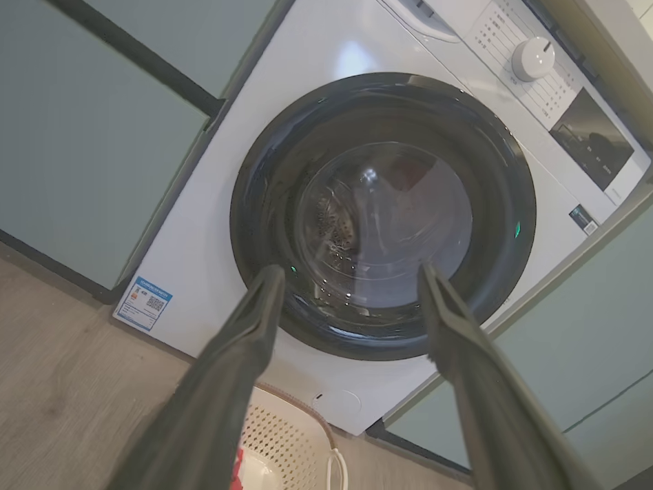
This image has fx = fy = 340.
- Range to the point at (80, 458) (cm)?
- 52.4 centimetres
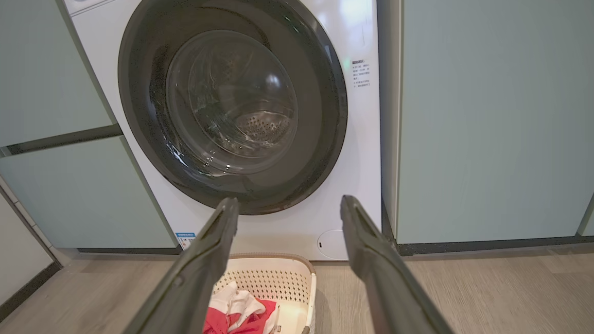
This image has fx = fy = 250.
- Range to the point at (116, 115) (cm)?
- 57.7 centimetres
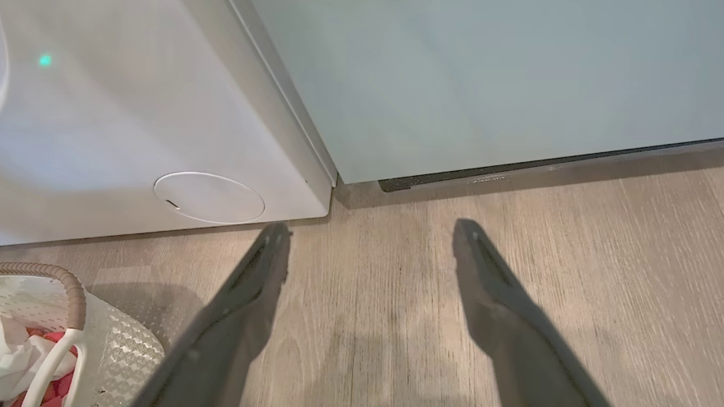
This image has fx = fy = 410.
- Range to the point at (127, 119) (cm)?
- 31.2 centimetres
